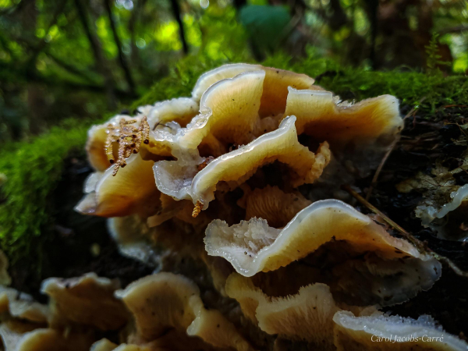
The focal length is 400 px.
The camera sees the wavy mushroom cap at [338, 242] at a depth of 79mm.
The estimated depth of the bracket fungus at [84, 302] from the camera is 107mm.
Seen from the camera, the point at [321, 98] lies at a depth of 76mm.
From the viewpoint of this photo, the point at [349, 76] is 108mm away.
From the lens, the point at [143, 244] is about 102mm away.
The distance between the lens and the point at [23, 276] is 116mm.
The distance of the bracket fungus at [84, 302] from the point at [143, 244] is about 24mm.
